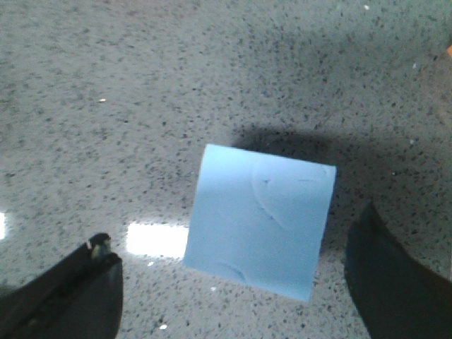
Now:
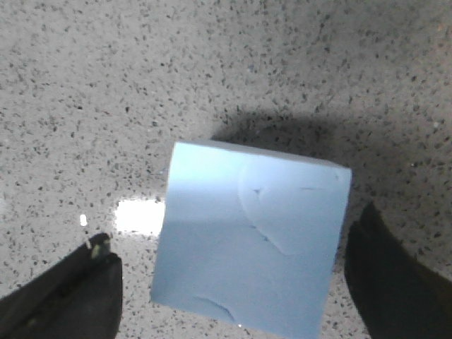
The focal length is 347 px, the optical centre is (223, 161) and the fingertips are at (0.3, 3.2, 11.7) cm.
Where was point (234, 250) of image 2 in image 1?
[247, 226]
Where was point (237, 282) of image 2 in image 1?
[249, 251]
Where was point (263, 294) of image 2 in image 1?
[268, 260]
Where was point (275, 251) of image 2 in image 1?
[278, 227]
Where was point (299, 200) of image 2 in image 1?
[296, 188]
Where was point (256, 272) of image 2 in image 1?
[263, 243]
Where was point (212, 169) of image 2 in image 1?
[233, 164]
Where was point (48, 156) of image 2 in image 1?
[97, 160]
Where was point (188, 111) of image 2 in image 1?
[212, 126]
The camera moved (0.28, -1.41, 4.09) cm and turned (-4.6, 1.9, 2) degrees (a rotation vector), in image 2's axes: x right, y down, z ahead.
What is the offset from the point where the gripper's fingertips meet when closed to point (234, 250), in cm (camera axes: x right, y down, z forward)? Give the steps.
Match in image 1: (247, 226)
Lens distortion: small
With the camera's turn undone = (247, 226) rotated by (4.6, -1.9, -2) degrees = (237, 197)
Parallax in y = 197 - 250 = -53 px
Pixels from centre = 197 - 161 = 36 px
Depth = (focal length * move down - pixels from centre * move ahead) / parallax = (347 * (-1.41) - 36 * 4.09) / (-53) = (-489.27 - 147.24) / (-53) = -636.51 / (-53) = 12.0 cm
Right of the camera = (x - centre x) * depth / focal length = (234 - 223) * 12.0 / 347 = 0.4 cm
Down from the camera = (y - centre y) * depth / focal length = (250 - 161) * 12.0 / 347 = 3.1 cm
From the fingertips = (right, down, depth) - fingertips = (0.4, 3.1, 12.0) - (0.3, 3.2, 11.7) = (0.1, -0.1, 0.3) cm
Between the fingers? yes
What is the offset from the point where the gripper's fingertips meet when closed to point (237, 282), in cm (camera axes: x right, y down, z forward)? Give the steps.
Match in image 1: (249, 251)
Lens distortion: small
With the camera's turn undone = (249, 251) rotated by (4.6, -1.9, -2) degrees = (240, 221)
Parallax in y = 221 - 282 = -61 px
Pixels from centre = 221 - 161 = 60 px
Depth = (focal length * move down - pixels from centre * move ahead) / parallax = (347 * (-1.41) - 60 * 4.09) / (-61) = (-489.27 - 245.4) / (-61) = -734.67 / (-61) = 12.0 cm
Right of the camera = (x - centre x) * depth / focal length = (237 - 223) * 12.0 / 347 = 0.5 cm
Down from the camera = (y - centre y) * depth / focal length = (282 - 161) * 12.0 / 347 = 4.2 cm
From the fingertips = (right, down, depth) - fingertips = (0.5, 4.2, 12.0) - (0.3, 3.2, 11.7) = (0.2, 1.0, 0.3) cm
Between the fingers? maybe
